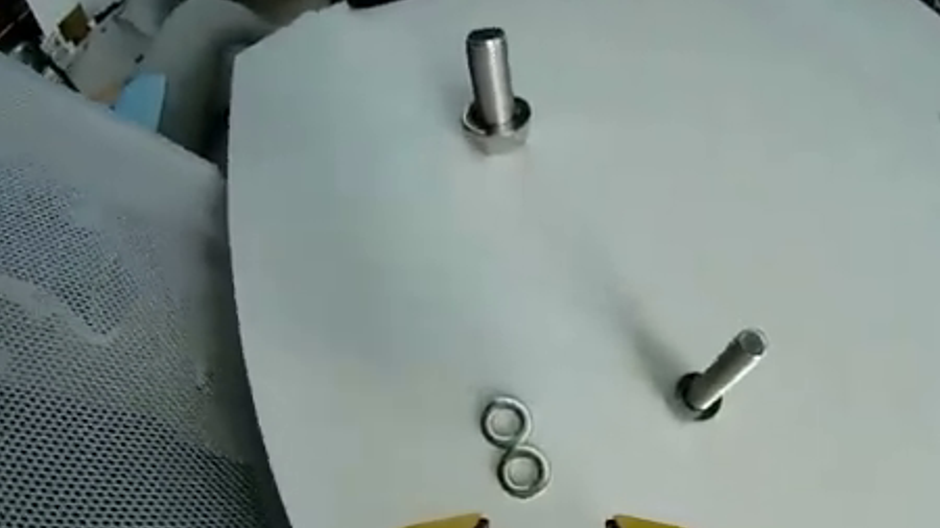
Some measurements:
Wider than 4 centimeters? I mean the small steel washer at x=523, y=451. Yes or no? no
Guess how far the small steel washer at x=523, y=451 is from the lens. 0.157 meters
